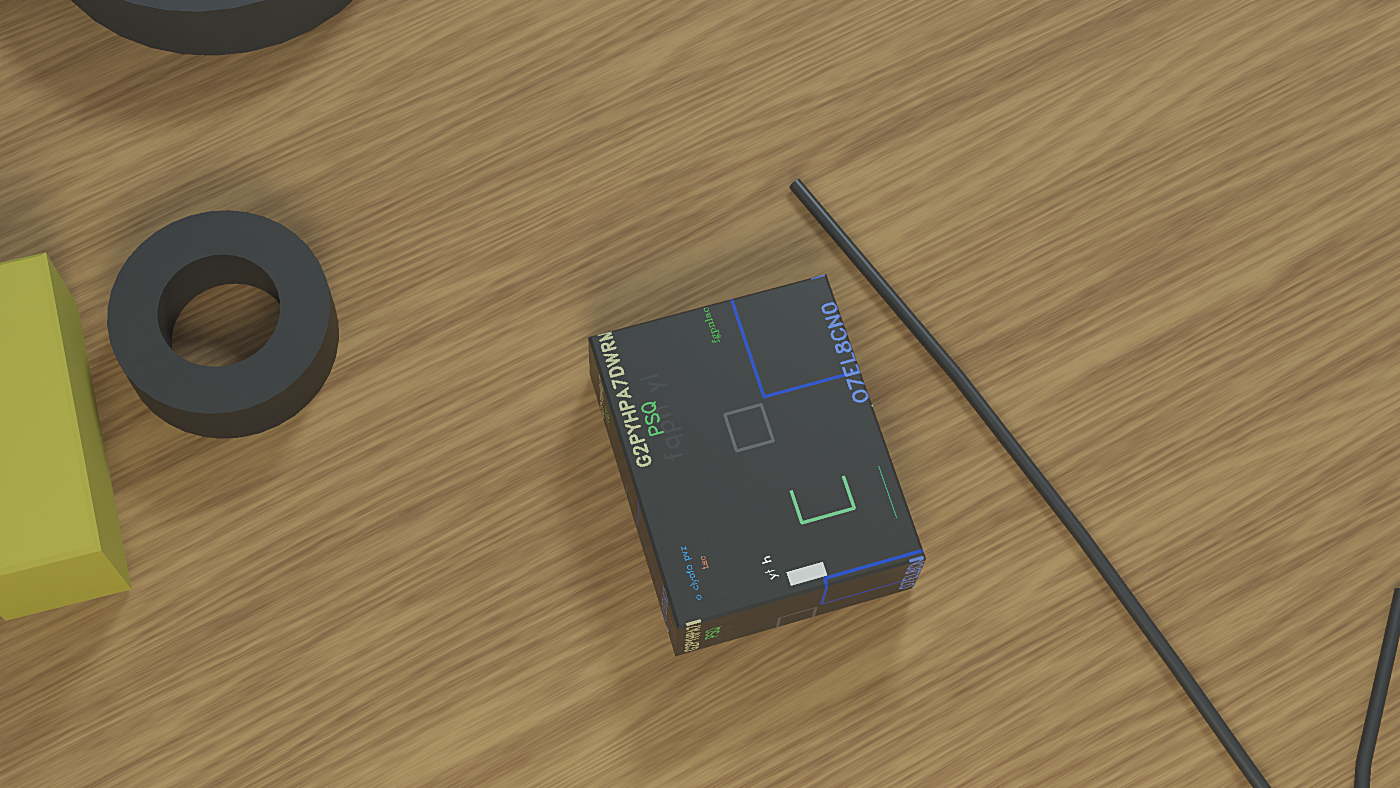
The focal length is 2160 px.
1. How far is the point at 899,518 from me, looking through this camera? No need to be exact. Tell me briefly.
Maybe 542 millimeters.
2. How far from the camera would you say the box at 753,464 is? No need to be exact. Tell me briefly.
That's 546 millimeters.
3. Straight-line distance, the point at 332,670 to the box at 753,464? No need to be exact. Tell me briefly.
I get 120 millimeters.
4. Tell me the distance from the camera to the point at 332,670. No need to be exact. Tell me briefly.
I'd say 553 millimeters.
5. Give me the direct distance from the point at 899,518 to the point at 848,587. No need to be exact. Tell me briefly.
~22 millimeters
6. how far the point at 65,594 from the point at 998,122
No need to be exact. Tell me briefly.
Roughly 285 millimeters.
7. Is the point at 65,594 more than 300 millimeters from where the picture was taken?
Yes
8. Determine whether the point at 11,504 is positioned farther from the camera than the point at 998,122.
No
